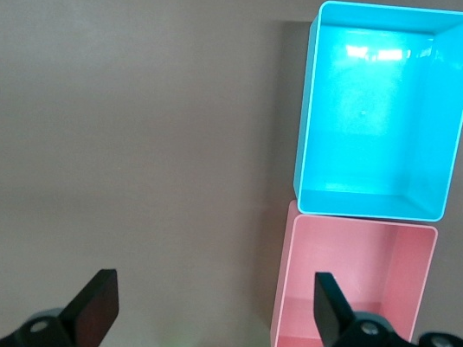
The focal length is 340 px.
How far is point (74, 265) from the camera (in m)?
0.66
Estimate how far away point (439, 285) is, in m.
0.68
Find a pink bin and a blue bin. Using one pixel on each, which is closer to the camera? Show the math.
Pink bin: pixel (378, 260), depth ~ 66.2 cm
Blue bin: pixel (389, 69), depth ~ 59.0 cm
Comparison: 59.0 < 66.2
Closer to the camera: blue bin
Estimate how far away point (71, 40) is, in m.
0.57
